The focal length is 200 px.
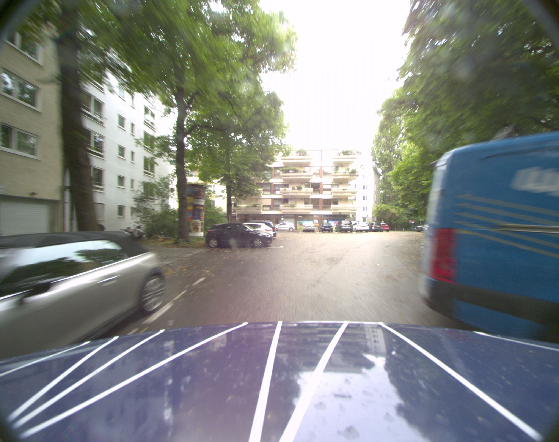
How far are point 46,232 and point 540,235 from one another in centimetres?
1979

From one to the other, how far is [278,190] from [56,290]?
1289 inches

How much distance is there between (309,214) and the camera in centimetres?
3618

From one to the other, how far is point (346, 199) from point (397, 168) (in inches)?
779

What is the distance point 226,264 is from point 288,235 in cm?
1355

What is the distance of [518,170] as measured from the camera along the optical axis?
180 centimetres

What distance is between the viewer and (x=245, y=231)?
11.6 m

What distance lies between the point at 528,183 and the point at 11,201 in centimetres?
1889

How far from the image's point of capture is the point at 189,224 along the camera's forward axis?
45.7ft

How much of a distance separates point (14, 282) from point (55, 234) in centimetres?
1485

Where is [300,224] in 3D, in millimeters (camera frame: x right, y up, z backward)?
(3528, -147, -33962)

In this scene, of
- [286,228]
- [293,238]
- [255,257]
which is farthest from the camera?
[286,228]

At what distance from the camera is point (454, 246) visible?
196 centimetres

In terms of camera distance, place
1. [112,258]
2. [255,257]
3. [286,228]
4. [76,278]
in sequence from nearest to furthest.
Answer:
[76,278] < [112,258] < [255,257] < [286,228]

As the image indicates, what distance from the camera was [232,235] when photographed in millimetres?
11280

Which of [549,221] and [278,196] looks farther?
[278,196]

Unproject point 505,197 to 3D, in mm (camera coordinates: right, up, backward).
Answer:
(2099, 236, -1833)

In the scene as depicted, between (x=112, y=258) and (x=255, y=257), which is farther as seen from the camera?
(x=255, y=257)

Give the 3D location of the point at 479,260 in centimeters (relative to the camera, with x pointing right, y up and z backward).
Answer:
(190, -35, -188)

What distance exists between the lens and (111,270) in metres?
3.06

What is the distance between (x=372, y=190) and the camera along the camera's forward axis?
1953 inches

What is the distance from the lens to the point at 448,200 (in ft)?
6.77

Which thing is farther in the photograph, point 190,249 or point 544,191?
point 190,249
